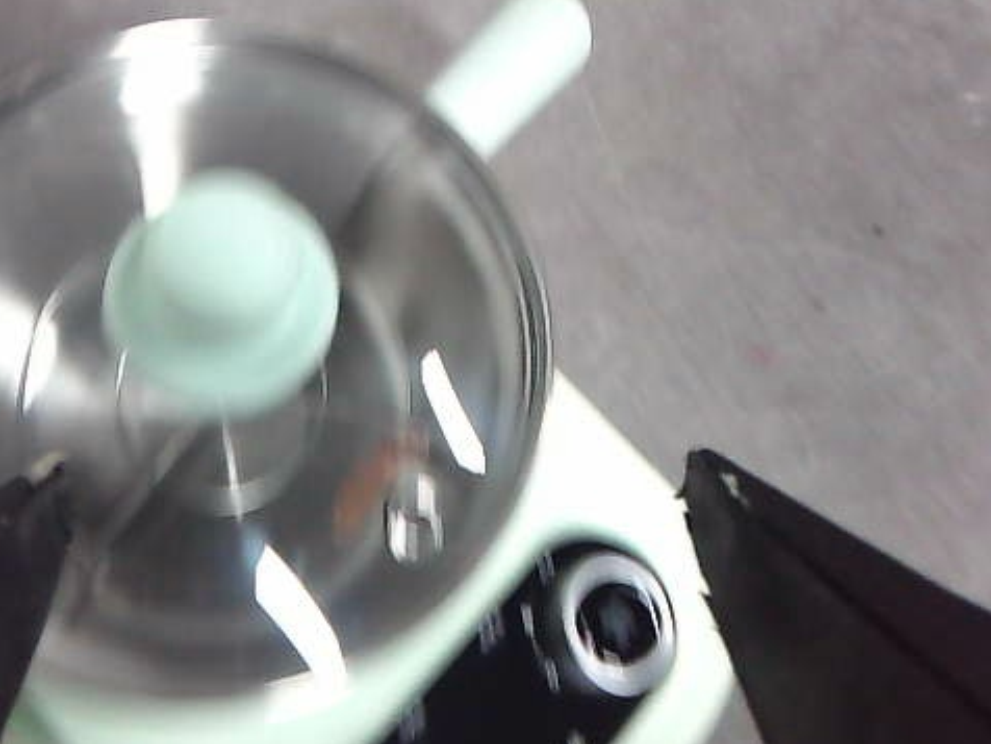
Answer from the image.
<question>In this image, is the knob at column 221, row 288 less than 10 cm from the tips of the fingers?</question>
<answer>yes</answer>
